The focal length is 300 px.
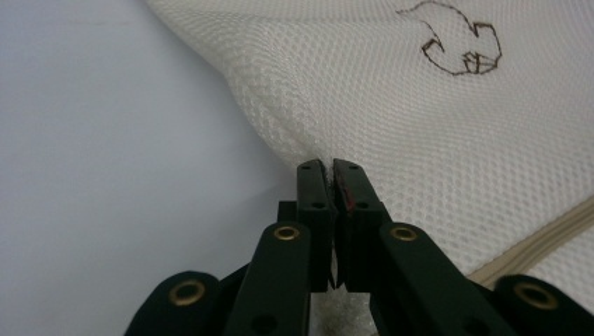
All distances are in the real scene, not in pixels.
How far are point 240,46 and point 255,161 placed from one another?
0.054 m

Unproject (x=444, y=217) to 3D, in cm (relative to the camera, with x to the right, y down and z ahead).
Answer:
(6.1, 2.1, 12.4)

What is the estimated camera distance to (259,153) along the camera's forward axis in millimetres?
154

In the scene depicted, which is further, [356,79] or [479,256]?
[356,79]

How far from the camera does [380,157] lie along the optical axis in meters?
0.147

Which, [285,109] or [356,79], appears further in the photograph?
[356,79]

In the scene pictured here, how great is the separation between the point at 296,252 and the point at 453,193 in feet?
0.317

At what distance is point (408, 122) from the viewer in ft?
0.549

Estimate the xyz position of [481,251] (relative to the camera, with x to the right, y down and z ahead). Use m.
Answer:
(0.074, 0.033, 0.119)

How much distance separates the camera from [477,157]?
151 mm

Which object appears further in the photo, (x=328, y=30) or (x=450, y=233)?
(x=328, y=30)

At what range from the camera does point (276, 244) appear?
0.223ft

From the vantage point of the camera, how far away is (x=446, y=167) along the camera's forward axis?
0.144 m

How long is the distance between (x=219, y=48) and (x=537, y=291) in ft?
0.478

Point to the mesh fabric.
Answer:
(308,119)

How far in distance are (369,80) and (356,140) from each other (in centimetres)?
4.5

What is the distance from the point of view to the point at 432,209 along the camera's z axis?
12.5 cm

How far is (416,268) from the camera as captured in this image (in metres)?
0.061
